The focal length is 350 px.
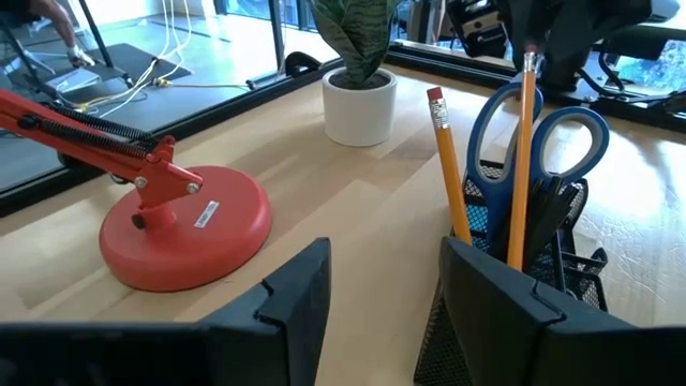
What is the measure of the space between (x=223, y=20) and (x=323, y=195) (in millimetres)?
5478

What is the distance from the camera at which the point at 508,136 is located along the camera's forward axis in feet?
1.606

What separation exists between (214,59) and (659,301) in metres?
4.083

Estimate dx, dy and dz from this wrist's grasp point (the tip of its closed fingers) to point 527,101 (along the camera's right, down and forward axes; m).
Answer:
(0.095, -0.074, 0.090)

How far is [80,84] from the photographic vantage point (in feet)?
10.144

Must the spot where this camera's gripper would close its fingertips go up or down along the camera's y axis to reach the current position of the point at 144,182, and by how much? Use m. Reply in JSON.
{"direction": "up", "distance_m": 0.030}

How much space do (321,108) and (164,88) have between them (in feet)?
10.755

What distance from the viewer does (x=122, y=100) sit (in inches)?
119.25

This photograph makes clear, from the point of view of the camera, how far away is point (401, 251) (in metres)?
0.317

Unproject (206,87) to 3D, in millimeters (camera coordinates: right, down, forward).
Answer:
(-1302, -1019, 3216)

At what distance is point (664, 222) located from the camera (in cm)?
34.8

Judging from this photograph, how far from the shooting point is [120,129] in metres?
0.256

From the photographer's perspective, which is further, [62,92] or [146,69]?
[146,69]

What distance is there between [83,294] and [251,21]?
5.383 meters

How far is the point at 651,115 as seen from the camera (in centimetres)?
51.4

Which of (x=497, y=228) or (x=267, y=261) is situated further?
(x=267, y=261)

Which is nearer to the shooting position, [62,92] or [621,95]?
[621,95]

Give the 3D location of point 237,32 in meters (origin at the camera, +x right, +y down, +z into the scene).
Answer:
(-1.413, -2.132, 4.479)

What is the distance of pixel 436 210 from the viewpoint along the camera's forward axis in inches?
14.19

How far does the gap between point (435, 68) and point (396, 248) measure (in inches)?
19.32

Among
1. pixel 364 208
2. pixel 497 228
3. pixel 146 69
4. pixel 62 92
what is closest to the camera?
pixel 497 228

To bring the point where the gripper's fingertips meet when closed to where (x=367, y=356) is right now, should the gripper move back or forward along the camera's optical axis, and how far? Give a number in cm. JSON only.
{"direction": "forward", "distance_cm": 13.0}

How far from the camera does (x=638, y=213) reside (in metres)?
0.358

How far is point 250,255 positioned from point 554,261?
232 millimetres

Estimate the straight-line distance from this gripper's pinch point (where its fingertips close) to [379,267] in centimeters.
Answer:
19.8

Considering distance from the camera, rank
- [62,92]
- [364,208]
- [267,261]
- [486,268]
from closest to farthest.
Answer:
[486,268]
[267,261]
[364,208]
[62,92]

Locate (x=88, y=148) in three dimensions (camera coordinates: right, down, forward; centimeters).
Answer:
(-18.5, -3.5, 24.6)
